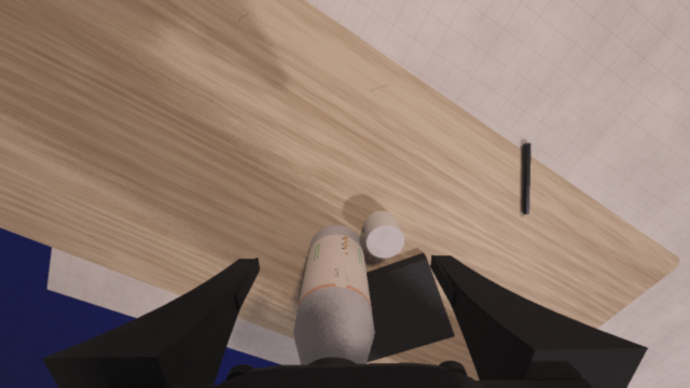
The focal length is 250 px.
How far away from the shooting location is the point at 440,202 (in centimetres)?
19.9

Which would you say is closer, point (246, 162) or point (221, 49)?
point (221, 49)

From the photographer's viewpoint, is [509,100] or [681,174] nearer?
[509,100]

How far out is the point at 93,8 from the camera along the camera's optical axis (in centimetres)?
14.8

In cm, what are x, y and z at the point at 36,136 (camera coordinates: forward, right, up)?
(17.5, -21.6, 4.0)

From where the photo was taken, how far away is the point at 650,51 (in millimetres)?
162

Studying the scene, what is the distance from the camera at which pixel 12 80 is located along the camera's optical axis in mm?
161

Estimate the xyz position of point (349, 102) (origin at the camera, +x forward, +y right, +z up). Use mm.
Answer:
(170, 3, 62)

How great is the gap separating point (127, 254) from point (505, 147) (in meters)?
0.316

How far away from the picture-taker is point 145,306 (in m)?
0.234

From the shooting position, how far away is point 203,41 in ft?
0.509

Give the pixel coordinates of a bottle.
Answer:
(334, 301)

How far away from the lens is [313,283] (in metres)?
0.147

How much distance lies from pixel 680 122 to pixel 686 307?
0.662ft

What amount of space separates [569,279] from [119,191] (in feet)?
1.283

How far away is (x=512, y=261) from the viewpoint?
0.728ft

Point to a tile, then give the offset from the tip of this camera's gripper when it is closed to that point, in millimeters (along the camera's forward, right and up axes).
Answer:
(405, 307), offset (129, 56, -77)

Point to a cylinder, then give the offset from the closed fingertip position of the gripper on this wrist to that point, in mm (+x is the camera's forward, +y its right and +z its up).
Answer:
(383, 234), offset (82, 28, -2)

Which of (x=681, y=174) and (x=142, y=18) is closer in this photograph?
(x=142, y=18)

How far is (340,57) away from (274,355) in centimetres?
28.5
